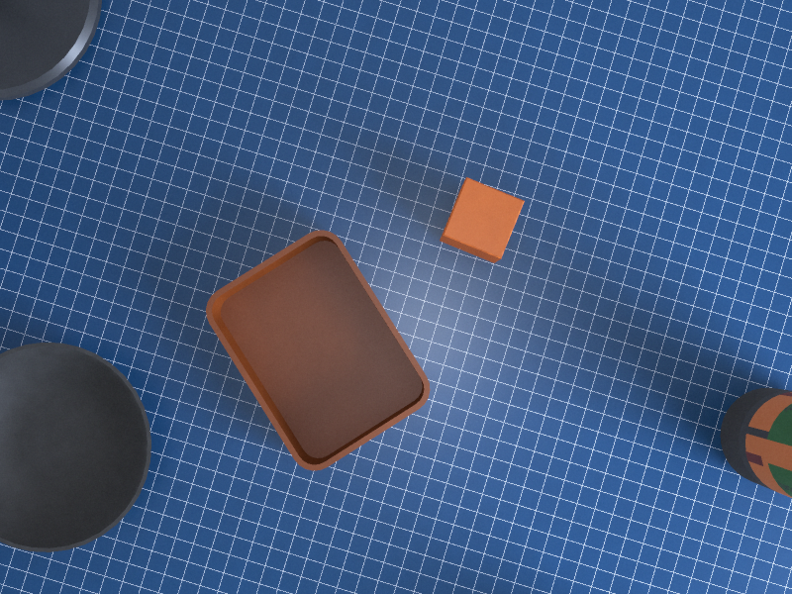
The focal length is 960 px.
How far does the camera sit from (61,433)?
0.74 meters

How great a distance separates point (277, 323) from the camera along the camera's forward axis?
29.47 inches

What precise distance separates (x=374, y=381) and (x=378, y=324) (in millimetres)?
45

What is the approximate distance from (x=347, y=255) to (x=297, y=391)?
4.61 inches

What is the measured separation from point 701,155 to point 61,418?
543mm

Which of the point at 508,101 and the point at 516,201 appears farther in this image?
the point at 508,101

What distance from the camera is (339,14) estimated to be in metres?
0.76

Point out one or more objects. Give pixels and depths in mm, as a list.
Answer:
- bowl (66,446): 742 mm

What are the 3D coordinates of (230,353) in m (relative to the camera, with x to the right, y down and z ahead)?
(-0.123, 0.042, 0.710)

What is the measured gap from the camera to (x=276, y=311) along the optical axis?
749 millimetres

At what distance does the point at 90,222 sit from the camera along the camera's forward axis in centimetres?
75.3

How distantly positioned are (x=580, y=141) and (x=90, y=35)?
1.291ft

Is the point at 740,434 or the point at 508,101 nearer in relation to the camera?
the point at 740,434

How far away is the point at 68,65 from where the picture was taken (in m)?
0.74

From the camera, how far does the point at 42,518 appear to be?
731mm

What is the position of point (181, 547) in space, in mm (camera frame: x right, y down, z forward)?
(-167, 195, 744)

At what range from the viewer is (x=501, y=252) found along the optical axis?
0.71m
